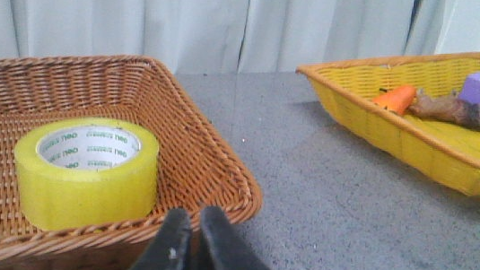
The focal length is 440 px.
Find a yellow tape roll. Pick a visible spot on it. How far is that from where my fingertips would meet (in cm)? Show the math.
Where the fingertips would meet: pixel (191, 260), depth ~ 11.6 cm
Yellow tape roll: pixel (64, 193), depth ~ 31.2 cm
Ahead = object depth - fingertip depth = 31.2 - 11.6 = 19.6 cm
Right of the fingertips ~ -9.1 cm
Down from the fingertips ~ 0.8 cm
Total distance = sqrt(ahead**2 + right**2 + down**2) = sqrt(19.6**2 + (-9.1)**2 + 0.8**2) = 21.6 cm
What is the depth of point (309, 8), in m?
0.759
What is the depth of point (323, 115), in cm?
62.1
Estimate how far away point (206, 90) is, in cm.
67.6
